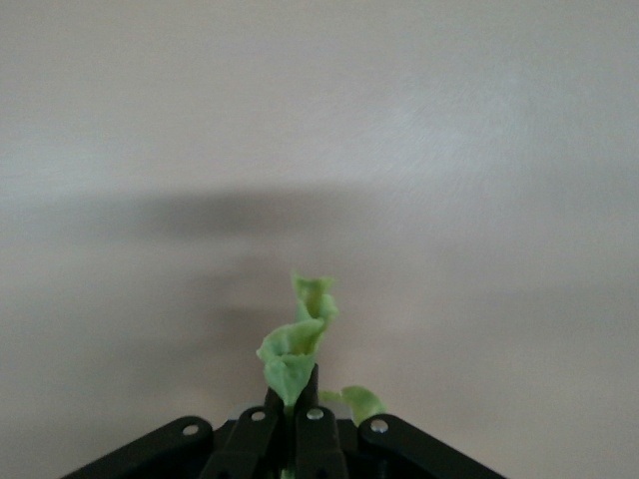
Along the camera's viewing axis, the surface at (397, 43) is 232 millimetres out.
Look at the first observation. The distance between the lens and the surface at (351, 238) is 250 millimetres.
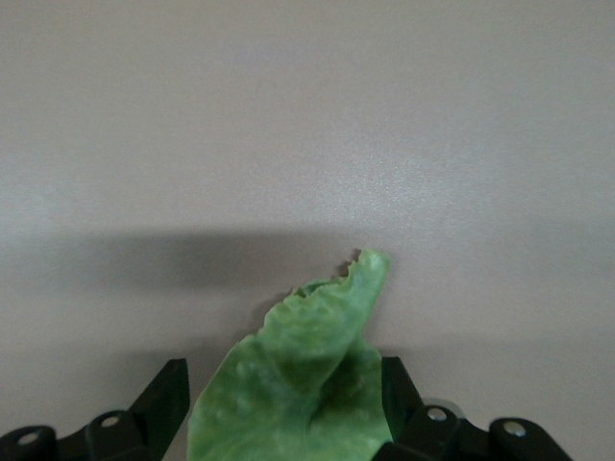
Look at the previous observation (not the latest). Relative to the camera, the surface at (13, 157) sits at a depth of 248 millimetres.
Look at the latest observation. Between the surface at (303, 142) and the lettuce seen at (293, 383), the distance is 109 millimetres.
